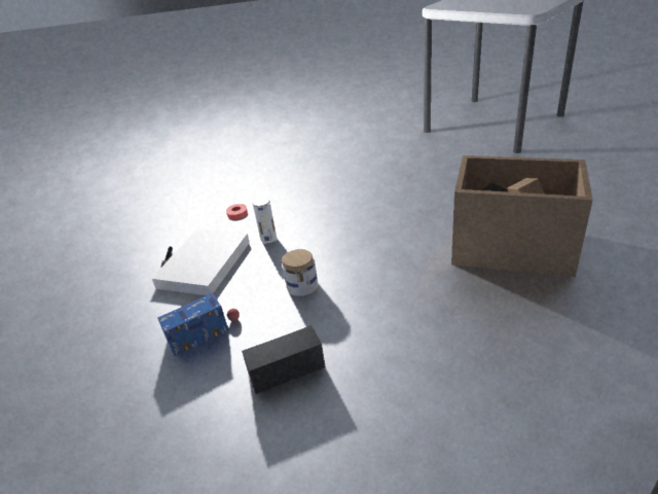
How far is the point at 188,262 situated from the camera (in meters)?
1.412

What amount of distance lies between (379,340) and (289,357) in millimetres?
224

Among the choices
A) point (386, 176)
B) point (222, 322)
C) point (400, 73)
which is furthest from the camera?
point (400, 73)

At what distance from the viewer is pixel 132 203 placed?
1814 millimetres

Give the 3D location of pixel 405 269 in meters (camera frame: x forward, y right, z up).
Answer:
(1.346, 0.203, -0.059)

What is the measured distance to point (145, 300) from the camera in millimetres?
1356

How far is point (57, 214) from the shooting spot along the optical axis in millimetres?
1804

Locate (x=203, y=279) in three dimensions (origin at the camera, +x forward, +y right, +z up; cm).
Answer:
(134.3, -33.4, -8.6)

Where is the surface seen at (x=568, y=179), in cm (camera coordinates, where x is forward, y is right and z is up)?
(130.4, 61.5, 17.3)

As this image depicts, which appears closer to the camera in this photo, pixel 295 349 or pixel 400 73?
pixel 295 349

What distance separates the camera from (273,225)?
149.2 centimetres

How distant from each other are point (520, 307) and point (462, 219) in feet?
0.817

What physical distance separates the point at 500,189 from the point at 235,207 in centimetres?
83.4

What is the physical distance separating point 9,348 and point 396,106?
1.764m

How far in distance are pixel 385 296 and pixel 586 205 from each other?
0.505 meters

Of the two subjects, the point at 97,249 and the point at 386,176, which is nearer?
the point at 97,249

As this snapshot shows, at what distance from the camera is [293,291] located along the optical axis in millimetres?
1290

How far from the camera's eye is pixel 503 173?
4.419 ft

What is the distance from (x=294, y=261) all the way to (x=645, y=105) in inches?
65.83

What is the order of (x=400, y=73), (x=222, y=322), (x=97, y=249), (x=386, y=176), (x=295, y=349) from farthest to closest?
(x=400, y=73) → (x=386, y=176) → (x=97, y=249) → (x=222, y=322) → (x=295, y=349)

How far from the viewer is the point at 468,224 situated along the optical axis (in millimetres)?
1255

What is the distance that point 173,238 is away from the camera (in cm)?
159.4

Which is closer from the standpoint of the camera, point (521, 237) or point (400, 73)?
point (521, 237)
